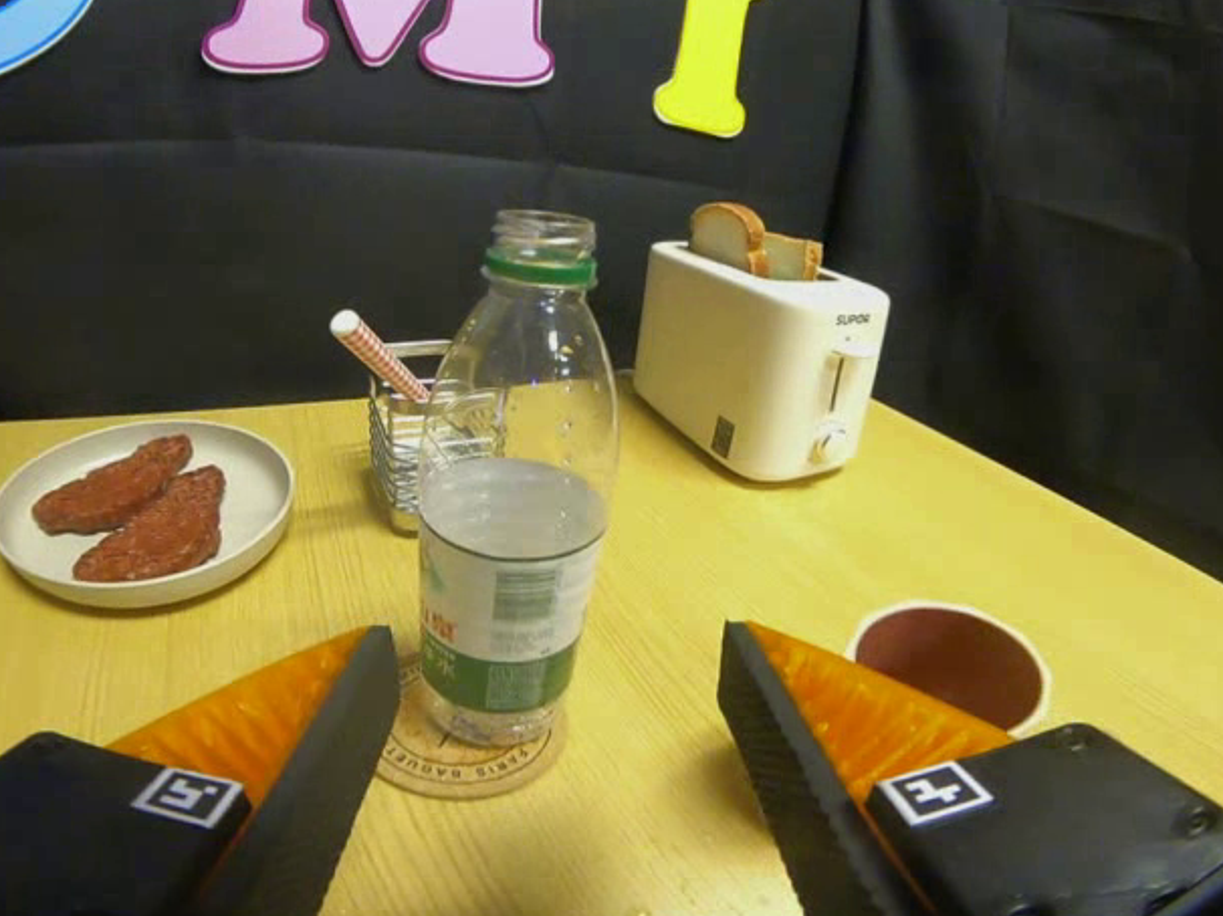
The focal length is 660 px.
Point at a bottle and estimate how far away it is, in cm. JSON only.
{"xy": [523, 398], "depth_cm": 16.9}
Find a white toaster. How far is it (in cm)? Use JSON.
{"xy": [757, 348], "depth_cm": 45.4}
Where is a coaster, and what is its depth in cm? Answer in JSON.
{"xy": [434, 765], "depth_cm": 20.9}
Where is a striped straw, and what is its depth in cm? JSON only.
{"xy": [354, 331], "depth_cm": 29.5}
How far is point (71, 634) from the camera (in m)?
0.23
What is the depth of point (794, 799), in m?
0.08
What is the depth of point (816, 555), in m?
0.38
